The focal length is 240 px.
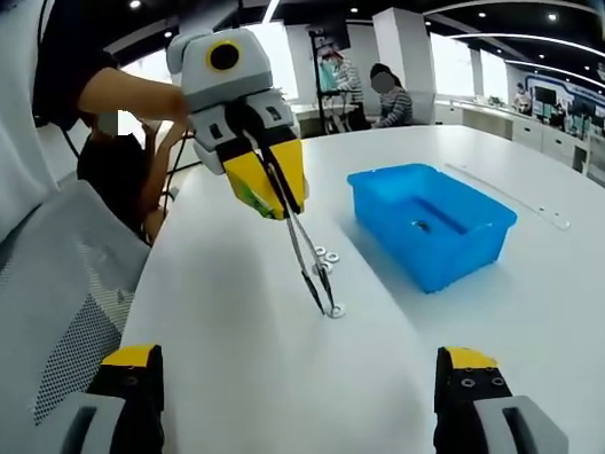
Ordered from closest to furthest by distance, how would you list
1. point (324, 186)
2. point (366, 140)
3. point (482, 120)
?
point (324, 186) → point (366, 140) → point (482, 120)

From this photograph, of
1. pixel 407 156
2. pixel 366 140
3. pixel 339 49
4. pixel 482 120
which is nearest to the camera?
pixel 407 156

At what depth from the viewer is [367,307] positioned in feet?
0.594

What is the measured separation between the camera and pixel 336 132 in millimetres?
2346

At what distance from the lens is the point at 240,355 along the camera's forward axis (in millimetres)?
158

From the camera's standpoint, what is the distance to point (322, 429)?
4.09 inches

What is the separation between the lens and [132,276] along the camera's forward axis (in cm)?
28.2

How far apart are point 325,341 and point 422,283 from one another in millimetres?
94

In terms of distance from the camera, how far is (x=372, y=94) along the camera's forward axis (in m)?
3.609

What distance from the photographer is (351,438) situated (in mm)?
96

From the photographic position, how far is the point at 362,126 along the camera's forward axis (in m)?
2.419

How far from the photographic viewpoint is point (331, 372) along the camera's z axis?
0.138m

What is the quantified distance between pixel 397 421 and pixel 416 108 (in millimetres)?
2479

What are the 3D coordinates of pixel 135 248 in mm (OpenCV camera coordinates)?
(-247, 28, 297)

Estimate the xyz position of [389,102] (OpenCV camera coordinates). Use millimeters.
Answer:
(784, -1145, 1904)

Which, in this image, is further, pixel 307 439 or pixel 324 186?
pixel 324 186

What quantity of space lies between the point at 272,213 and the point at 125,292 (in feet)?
0.937

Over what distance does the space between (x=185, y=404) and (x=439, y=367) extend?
0.534 feet

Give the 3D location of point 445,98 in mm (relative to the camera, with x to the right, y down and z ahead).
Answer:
(3021, -2800, 3971)

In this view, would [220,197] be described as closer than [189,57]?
No

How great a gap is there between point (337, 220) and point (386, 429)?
0.241 m

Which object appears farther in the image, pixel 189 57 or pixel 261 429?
pixel 189 57

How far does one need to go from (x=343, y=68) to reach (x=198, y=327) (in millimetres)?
2315
